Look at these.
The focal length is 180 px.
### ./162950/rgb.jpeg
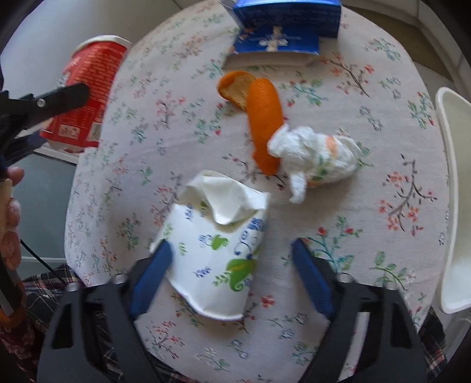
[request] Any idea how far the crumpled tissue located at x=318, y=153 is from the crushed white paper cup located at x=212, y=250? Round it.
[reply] 3 inches
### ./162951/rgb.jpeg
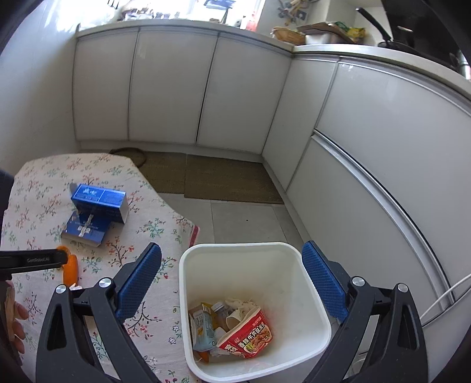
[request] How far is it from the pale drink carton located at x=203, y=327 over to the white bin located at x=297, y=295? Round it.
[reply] 9 inches
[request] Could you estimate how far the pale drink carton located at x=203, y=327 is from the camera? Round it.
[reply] 13 inches
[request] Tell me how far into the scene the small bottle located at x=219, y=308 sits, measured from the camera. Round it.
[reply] 16 inches
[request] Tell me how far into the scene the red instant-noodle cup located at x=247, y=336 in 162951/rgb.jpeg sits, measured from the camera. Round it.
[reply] 12 inches
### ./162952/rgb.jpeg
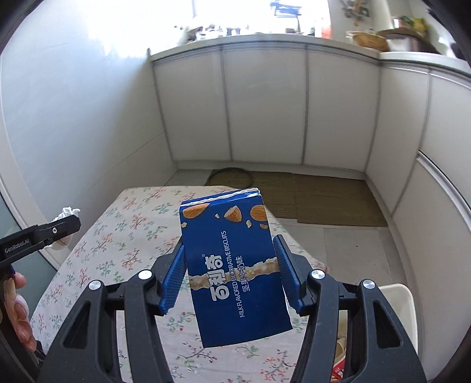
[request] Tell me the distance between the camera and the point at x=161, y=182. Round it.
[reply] 41 inches
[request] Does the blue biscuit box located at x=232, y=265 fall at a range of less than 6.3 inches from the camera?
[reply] yes
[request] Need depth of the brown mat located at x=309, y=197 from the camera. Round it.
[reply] 33 inches
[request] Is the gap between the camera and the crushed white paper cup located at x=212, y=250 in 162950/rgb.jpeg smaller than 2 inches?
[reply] no
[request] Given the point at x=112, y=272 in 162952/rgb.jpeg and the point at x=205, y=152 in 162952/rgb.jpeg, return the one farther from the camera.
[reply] the point at x=205, y=152 in 162952/rgb.jpeg
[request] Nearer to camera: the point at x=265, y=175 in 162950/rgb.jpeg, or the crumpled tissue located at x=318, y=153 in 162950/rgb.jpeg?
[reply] the crumpled tissue located at x=318, y=153 in 162950/rgb.jpeg
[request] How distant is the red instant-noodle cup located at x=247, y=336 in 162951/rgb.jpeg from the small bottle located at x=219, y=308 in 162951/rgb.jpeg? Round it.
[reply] 5 inches
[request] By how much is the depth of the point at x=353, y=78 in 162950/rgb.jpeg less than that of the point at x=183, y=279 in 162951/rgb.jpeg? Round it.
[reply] 5 inches
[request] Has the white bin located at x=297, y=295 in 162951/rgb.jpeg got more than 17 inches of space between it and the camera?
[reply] no
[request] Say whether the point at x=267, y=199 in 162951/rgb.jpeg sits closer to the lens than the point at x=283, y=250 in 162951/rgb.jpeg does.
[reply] no
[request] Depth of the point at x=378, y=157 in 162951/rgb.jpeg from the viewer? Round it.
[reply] 14 inches
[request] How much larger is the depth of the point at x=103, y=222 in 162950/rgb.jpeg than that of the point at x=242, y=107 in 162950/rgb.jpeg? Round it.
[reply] 3 inches
